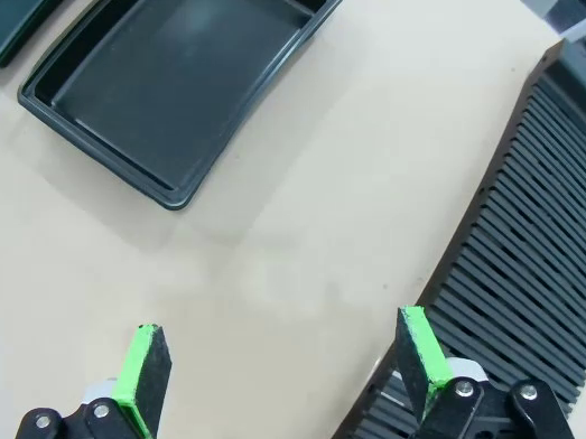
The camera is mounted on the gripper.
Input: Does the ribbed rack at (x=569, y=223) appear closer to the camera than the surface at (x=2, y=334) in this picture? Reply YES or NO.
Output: NO
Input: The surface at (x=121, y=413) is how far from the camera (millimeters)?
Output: The depth is 83 mm.
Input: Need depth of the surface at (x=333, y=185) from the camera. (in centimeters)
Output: Close to 26.2 cm.
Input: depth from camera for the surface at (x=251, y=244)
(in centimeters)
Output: Roughly 24.8 cm from the viewpoint.
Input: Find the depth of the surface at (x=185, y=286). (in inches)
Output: Looks like 9.4 in.
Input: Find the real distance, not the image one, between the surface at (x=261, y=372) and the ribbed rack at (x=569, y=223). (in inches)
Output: Looks like 10.2 in.
